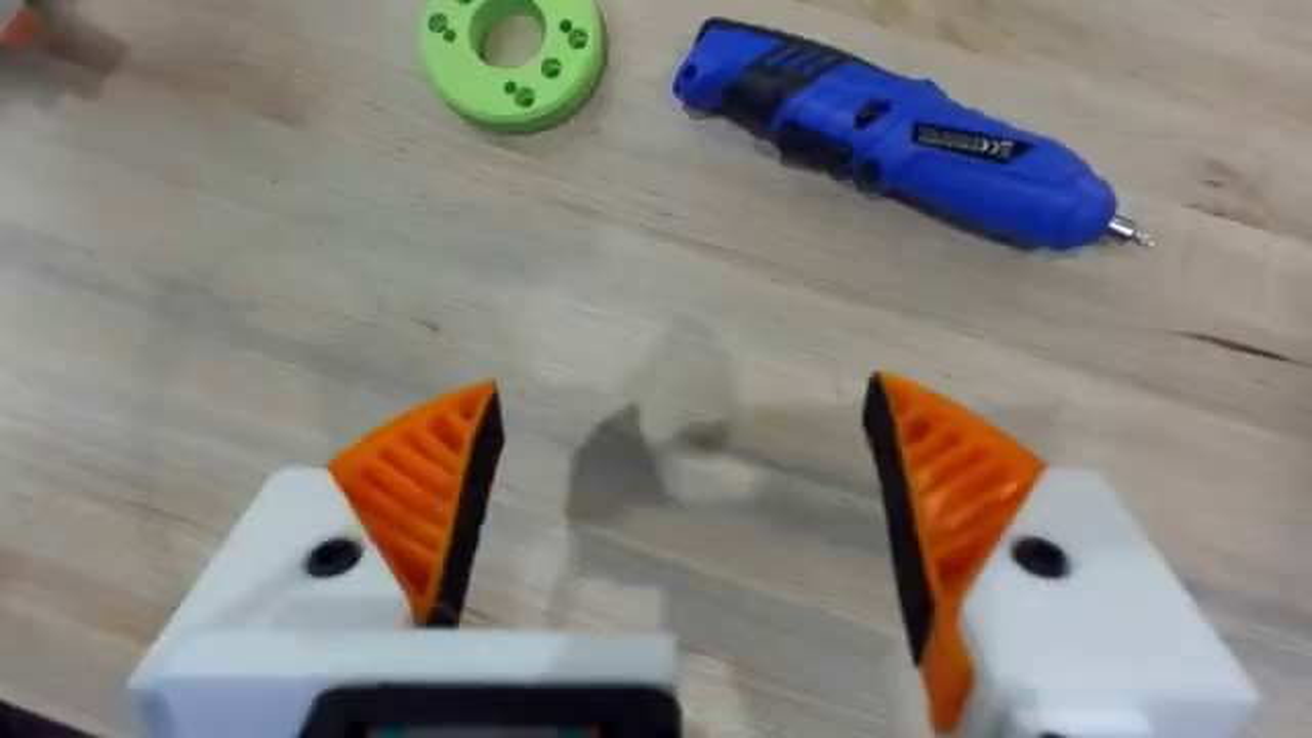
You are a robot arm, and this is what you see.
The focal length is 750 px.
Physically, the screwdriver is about 22.6cm in length.
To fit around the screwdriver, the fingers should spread 5.1cm.
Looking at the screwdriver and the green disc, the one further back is the green disc.
